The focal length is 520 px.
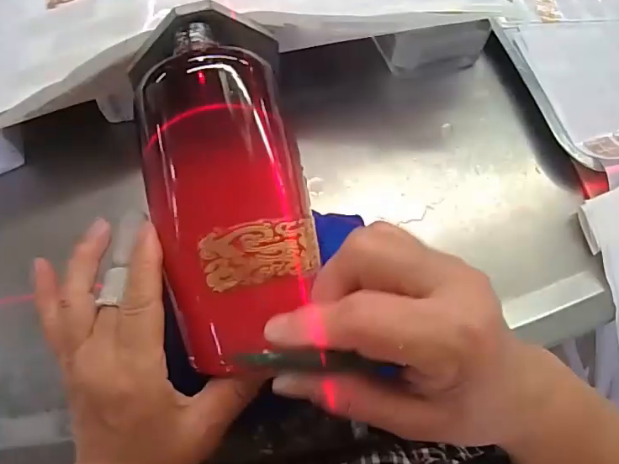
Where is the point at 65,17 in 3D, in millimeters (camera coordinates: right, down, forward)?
(-195, -177, 363)

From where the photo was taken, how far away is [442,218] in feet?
1.24

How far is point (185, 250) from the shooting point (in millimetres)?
257

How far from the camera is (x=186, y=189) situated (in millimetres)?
258

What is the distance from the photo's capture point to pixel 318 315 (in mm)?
187

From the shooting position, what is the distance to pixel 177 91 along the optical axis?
261 millimetres

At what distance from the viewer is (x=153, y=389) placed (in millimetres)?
225

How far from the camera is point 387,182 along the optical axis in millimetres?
387

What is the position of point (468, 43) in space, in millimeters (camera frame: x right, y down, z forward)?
(138, -156, 403)

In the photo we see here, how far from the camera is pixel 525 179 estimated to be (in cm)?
39.7

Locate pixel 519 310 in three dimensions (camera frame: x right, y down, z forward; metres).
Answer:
(0.156, 0.057, 0.357)

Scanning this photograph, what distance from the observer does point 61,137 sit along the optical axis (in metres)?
0.56
